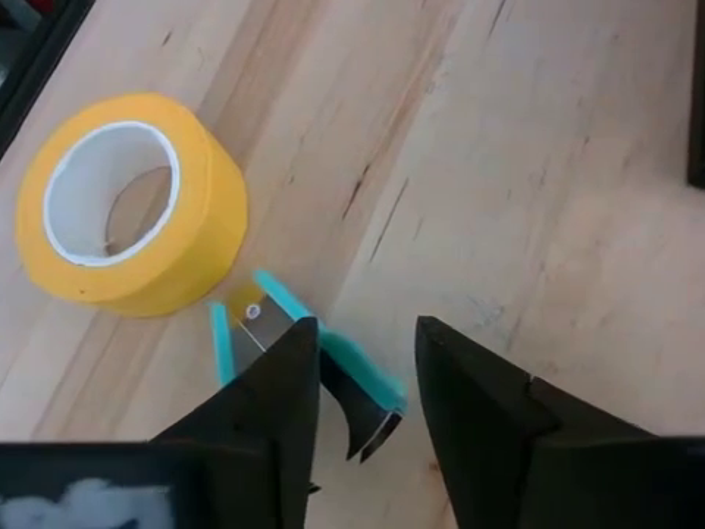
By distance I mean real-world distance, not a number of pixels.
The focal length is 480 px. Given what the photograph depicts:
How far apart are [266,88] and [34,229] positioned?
0.082m

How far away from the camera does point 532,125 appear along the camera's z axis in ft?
0.435

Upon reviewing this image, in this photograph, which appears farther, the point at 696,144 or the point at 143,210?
the point at 143,210

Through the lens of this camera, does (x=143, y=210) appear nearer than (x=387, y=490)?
No

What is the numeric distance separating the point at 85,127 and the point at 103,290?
0.164 feet

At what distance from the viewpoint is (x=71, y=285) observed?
0.125 meters

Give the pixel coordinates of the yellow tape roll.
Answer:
[137,200]

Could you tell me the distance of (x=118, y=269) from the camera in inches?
4.83

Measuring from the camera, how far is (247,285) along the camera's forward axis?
136mm

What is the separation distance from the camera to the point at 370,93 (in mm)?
146

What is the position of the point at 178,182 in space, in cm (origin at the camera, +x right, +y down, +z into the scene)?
(-4.6, -2.2, 12.5)

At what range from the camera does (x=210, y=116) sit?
0.156 meters

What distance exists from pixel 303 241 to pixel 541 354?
0.226 feet

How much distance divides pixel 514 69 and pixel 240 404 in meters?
0.121

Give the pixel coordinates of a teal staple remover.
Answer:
(284, 326)

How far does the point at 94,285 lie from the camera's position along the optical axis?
12.4cm

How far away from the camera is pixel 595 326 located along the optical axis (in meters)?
0.115

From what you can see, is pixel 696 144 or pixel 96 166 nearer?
pixel 696 144

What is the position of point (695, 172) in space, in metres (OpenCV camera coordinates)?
(0.082, -0.022, 0.117)
